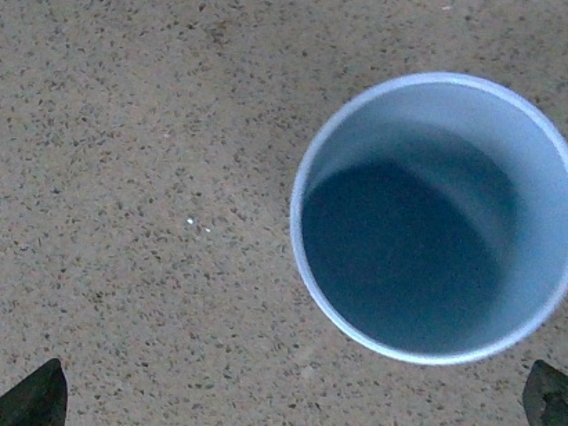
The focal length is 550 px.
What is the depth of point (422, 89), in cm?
14.8
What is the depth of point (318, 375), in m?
0.249
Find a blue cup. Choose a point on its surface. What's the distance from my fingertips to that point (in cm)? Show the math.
Where the fingertips would meet: at (285, 380), depth: about 10.2 cm
Blue cup: at (438, 215), depth: about 24.1 cm
Forward = object depth - fingertip depth = 24.1 - 10.2 = 13.9 cm
Right of the fingertips: about 7.9 cm
Down from the fingertips: about -4.3 cm
Straight-line distance = sqrt(forward^2 + right^2 + down^2) = sqrt(13.9^2 + 7.9^2 + (-4.3)^2) = 16.6 cm
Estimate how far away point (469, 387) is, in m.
0.243
